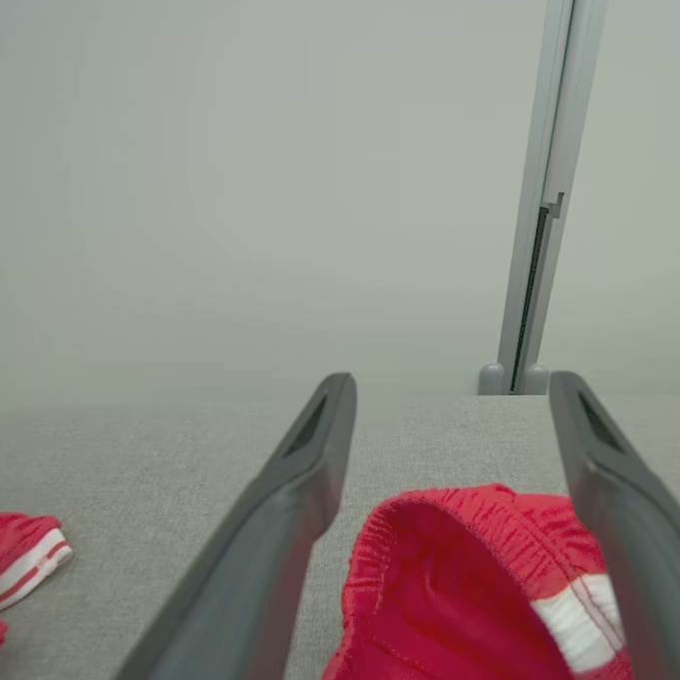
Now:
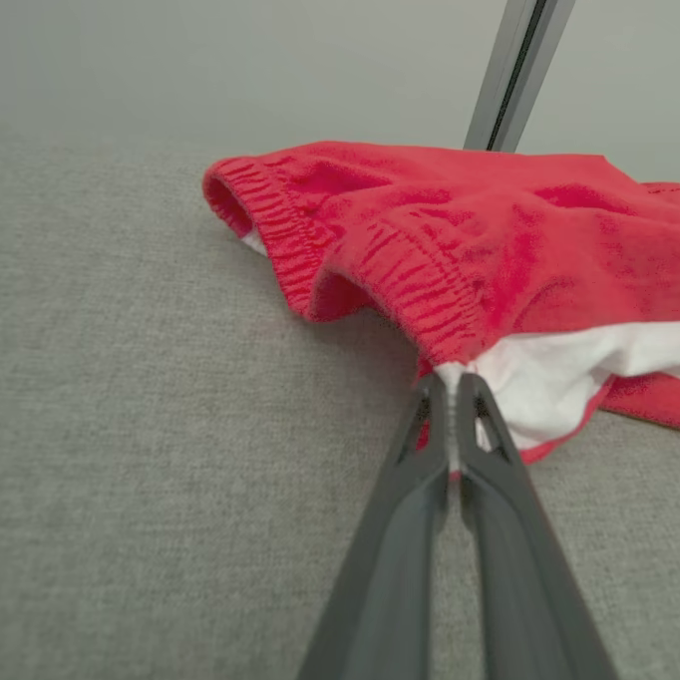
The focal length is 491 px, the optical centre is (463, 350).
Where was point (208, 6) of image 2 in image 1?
[313, 304]
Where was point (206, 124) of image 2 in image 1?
[310, 377]
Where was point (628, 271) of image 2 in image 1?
hidden
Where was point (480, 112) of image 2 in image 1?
[506, 335]
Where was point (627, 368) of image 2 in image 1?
hidden
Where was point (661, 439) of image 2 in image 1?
hidden
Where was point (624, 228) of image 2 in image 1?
hidden
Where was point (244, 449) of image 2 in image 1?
hidden
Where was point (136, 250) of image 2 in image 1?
hidden
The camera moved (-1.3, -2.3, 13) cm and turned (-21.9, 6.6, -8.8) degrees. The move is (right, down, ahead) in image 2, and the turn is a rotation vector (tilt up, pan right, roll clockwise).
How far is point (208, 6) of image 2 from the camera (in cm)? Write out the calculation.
Same point in image 1: (313, 304)
Lens distortion: too large to triangulate
Depth by eye ~ 44.5 cm
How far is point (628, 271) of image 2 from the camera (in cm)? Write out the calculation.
Same point in image 1: hidden, so can't triangulate
Depth by eye ~ 16.0 cm
